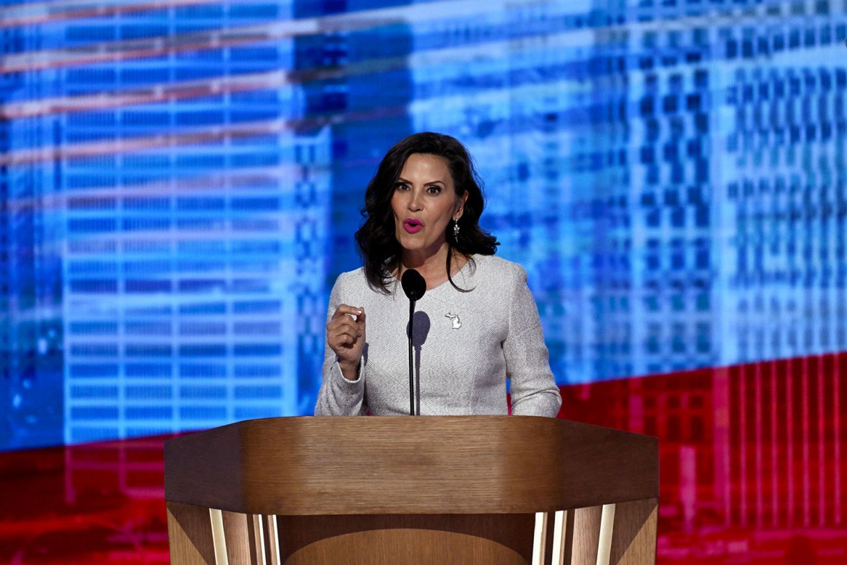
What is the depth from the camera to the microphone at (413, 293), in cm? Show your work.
Opposite edges: (413, 269), (413, 415)
Real size across the line of sight ≈ 27.4 cm
Size in pixels = 415 − 269 = 146 px
Focal length ≈ 7120 px
Distance = focal length × real size ÷ size in pixels = 7120 × 27.4 ÷ 146 = 1336.2 cm
